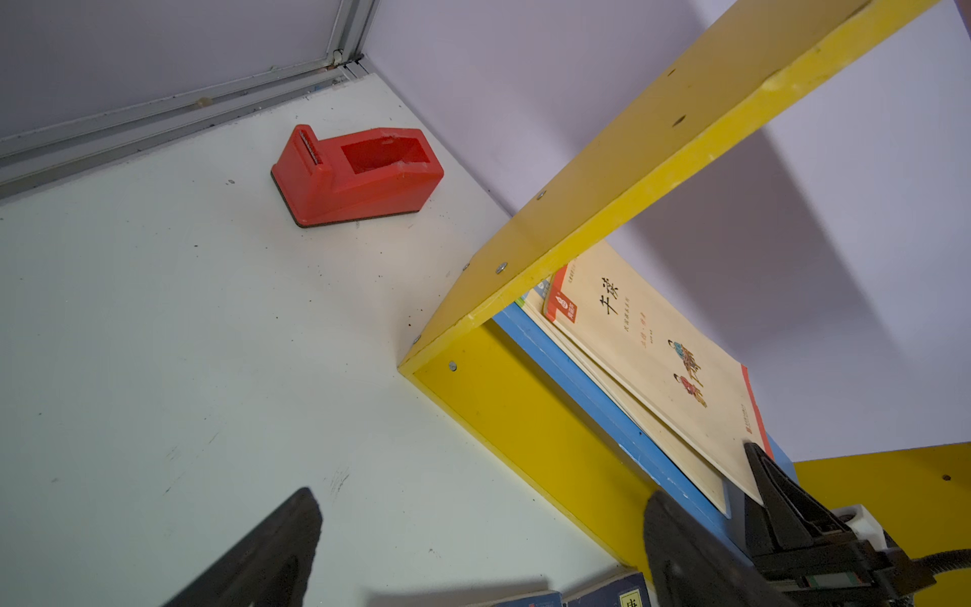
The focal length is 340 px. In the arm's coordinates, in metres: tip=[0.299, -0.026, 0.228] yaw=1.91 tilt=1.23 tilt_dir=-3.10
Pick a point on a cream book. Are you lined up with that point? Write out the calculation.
Cream book: pixel (615, 317)
Spot straight below the gripper: (279, 552)
Offset right in the picture ≈ 0.178 m
Offset up in the picture ≈ 0.160 m
Picture right, in the arm's axes = (cos(yaw), sin(yaw)) = (cos(1.91), sin(1.91)) = (-0.333, 0.943)
Picture up, in the arm's axes = (-sin(yaw), cos(yaw)) = (-0.943, -0.333)
Move = offset right × picture right + offset up × picture up = 0.178 × (-0.333, 0.943) + 0.160 × (-0.943, -0.333) = (-0.210, 0.115) m
Target = tip + move = (0.299, -0.026) + (-0.210, 0.115) = (0.089, 0.089) m
Distance to move = √((-0.210)² + 0.115²) = 0.239 m
Lined up (within 0.02 m)? 0.239 ≥ 0.02, so no
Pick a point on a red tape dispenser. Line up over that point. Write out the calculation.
Red tape dispenser: pixel (369, 173)
Spot straight below the gripper: (279, 552)
Offset right in the picture ≈ -0.034 m, after correcting for the viewing angle (in raw pixels, the point is right of the landing spot)
Offset up in the picture ≈ 0.272 m
Picture right, in the arm's axes = (cos(yaw), sin(yaw)) = (cos(1.91), sin(1.91)) = (-0.333, 0.943)
Picture up, in the arm's axes = (-sin(yaw), cos(yaw)) = (-0.943, -0.333)
Move = offset right × picture right + offset up × picture up = -0.034 × (-0.333, 0.943) + 0.272 × (-0.943, -0.333) = (-0.245, -0.123) m
Target = tip + move = (0.299, -0.026) + (-0.245, -0.123) = (0.054, -0.149) m
Distance to move = √((-0.245)² + (-0.123)²) = 0.274 m
Lined up to begin with (within 0.02 m)? 0.274 ≥ 0.02, so no
